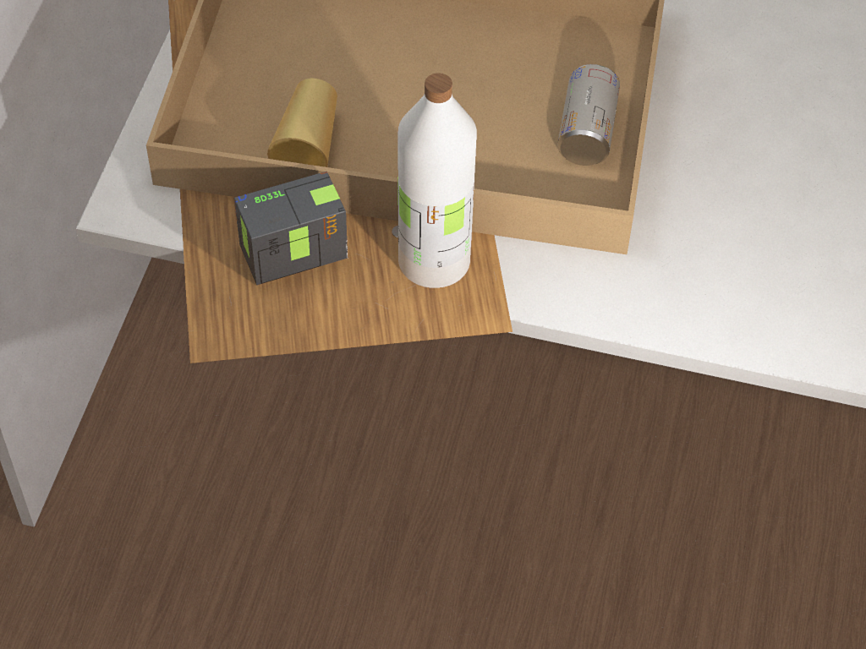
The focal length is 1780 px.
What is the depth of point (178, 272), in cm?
319.6
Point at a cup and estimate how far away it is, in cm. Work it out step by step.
Pixel: (306, 125)
Edges: (296, 162), (308, 79)
Span in the image = √((308 - 296)² + (162 - 79)²) = 84 px
Real span ≈ 10.7 cm
Depth = focal length × real span / span in the image = 1780 × 10.7 / 84 = 226.7 cm
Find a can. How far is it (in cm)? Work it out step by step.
Pixel: (589, 115)
Edges: (580, 164), (597, 65)
Span in the image = √((597 - 580)² + (164 - 65)²) = 100 px
Real span ≈ 13.1 cm
Depth = focal length × real span / span in the image = 1780 × 13.1 / 100 = 233.2 cm
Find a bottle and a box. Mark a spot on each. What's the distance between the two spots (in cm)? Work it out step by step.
Bottle: pixel (435, 187), depth ≈ 199.7 cm
Box: pixel (292, 227), depth ≈ 208.7 cm
Difference across the image ≈ 17.3 cm
Depth difference = 208.7 - 199.7 = 9.0 cm
Straight-line distance = √(difference across the image² + depth difference²) = √(17.3² + 9.0²) = 19.5 cm
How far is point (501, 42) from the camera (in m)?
2.388
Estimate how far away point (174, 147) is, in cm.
217.6
